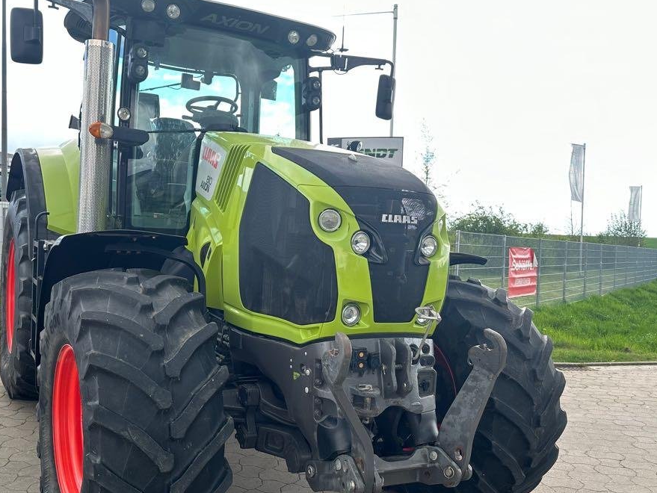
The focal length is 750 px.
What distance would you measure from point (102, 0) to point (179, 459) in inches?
89.3

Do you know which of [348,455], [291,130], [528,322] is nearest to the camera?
[348,455]

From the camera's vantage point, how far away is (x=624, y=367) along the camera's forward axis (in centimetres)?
923

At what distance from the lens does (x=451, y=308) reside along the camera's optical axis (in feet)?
13.1

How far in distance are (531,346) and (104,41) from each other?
2.64 m

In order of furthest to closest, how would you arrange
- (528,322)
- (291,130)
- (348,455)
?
1. (291,130)
2. (528,322)
3. (348,455)

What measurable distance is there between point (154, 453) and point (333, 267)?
3.49 ft

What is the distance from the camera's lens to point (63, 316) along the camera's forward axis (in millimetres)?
3220

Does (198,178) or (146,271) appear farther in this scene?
(198,178)

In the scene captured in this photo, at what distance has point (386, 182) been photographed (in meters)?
3.43

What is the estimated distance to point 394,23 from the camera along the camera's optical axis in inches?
715

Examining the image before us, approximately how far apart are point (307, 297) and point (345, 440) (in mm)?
621

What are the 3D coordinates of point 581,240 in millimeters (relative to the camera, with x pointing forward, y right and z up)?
(19128, 6298, 128)

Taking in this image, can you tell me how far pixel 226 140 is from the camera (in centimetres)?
379

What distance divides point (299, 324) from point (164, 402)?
27.4 inches

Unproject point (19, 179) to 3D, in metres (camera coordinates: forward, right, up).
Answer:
(6.09, -2.56, 0.56)

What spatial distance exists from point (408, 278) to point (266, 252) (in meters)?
0.64

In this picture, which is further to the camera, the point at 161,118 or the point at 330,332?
the point at 161,118

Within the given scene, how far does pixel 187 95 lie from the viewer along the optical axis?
427cm

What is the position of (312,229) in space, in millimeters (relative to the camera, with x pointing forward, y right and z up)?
(3227, -69, 72)

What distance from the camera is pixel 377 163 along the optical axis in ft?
12.2

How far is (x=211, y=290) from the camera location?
358 cm
